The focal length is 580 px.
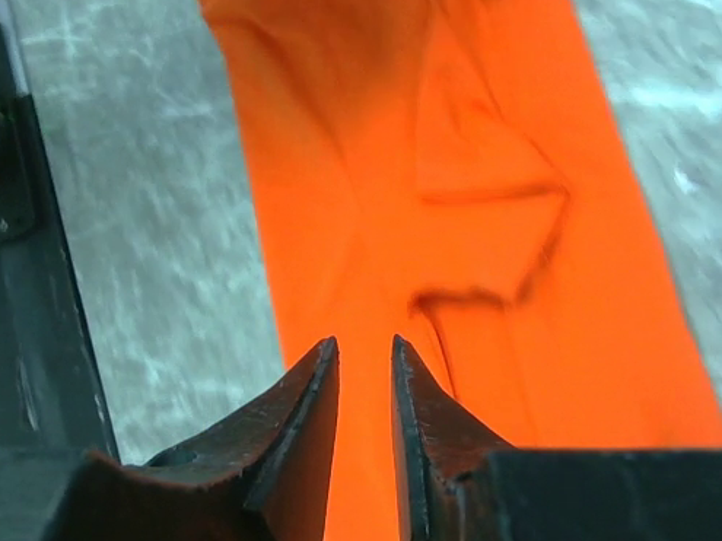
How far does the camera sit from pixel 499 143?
31.3 centimetres

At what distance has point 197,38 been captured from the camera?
0.426 metres

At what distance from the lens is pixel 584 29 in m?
0.318

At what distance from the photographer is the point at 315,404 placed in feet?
0.390

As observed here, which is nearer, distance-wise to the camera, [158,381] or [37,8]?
[158,381]

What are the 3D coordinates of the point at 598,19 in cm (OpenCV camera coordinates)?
(13.3, -14.0, 31.6)

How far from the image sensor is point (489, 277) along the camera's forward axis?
1.018 ft

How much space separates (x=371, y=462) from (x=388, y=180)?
0.170 m

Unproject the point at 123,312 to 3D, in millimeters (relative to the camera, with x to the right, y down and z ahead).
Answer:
(-178, 32, 434)

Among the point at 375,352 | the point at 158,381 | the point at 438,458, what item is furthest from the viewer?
the point at 158,381

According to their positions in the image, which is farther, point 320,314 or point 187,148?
point 187,148

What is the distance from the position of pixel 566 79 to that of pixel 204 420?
12.43 inches

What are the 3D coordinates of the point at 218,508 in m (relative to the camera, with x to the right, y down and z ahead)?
(-0.014, 0.024, 0.058)

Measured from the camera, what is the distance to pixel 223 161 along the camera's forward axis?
16.09 inches

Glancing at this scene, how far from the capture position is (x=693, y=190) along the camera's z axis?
29.0 cm

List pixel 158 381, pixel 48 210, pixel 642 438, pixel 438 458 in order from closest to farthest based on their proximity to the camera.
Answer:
1. pixel 438 458
2. pixel 642 438
3. pixel 158 381
4. pixel 48 210

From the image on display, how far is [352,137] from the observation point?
14.06 inches

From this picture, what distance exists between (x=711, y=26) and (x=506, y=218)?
0.144 m

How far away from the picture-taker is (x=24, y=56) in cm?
50.1

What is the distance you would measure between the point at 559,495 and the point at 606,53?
335mm

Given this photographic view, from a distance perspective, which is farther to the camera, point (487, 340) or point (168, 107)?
point (168, 107)

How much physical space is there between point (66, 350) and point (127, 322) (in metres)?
0.063

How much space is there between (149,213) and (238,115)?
0.335ft
